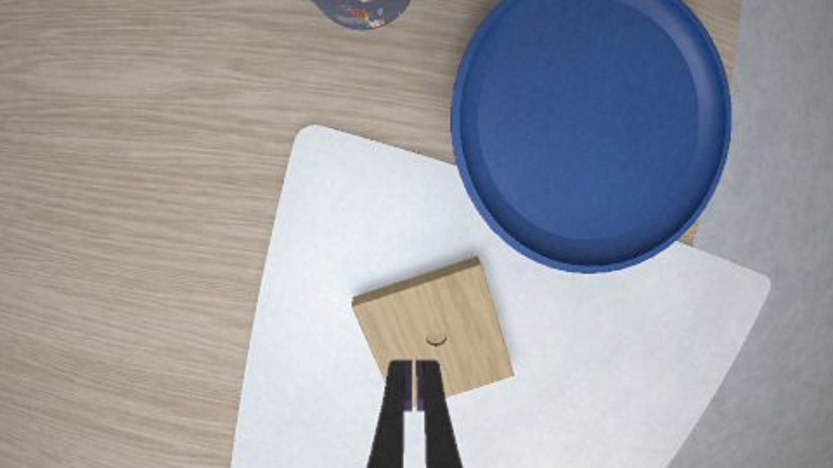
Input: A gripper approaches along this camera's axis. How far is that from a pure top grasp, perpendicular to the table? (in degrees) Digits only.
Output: 18
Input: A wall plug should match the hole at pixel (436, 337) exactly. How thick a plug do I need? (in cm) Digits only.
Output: 1.2
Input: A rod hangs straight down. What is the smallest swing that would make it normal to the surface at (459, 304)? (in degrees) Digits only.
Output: 0
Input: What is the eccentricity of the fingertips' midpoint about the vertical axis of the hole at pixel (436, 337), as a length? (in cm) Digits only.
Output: 7.4
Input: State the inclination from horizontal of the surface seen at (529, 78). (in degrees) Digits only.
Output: 0
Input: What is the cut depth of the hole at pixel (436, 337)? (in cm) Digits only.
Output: 0.3
